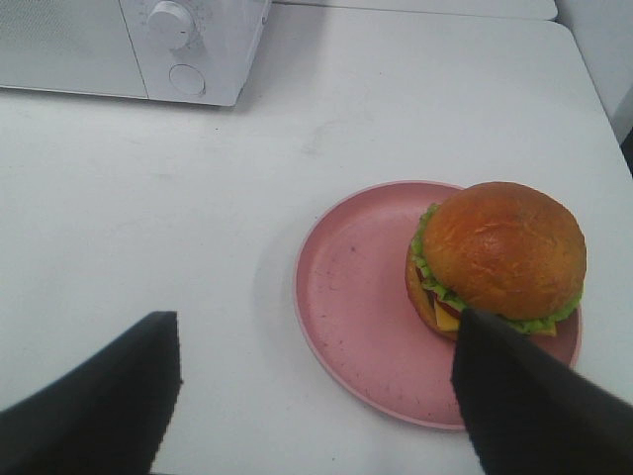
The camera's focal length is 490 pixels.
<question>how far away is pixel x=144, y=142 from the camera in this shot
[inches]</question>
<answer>Around 20 in</answer>
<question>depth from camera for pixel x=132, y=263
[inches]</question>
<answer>Around 16 in</answer>
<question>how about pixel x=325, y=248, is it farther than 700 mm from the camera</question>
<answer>No</answer>
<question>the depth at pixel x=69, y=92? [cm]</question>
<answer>Around 53 cm</answer>
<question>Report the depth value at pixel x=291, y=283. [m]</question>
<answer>Around 0.40 m</answer>
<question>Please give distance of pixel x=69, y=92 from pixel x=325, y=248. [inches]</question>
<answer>Around 13 in</answer>
